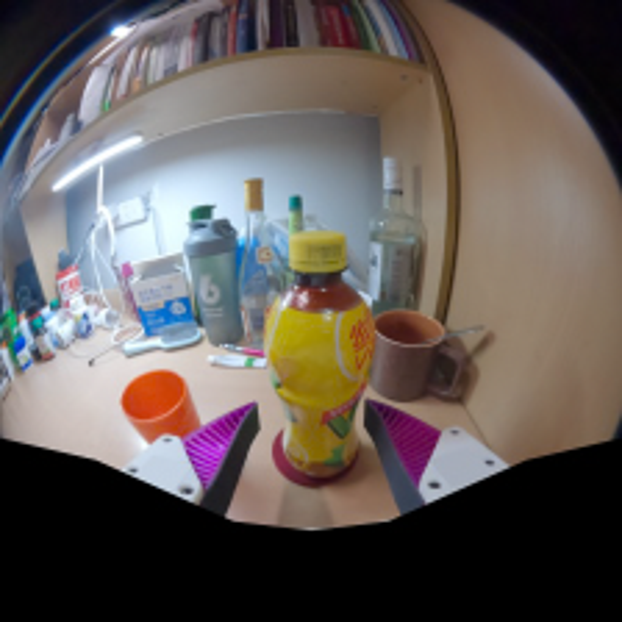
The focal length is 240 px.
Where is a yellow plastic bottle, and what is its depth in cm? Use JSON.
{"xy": [317, 345], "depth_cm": 11.5}
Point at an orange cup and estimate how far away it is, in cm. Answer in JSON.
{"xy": [159, 404], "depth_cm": 21.2}
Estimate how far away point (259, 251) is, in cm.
35.2
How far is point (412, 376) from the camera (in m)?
0.27
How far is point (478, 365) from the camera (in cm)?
23.3
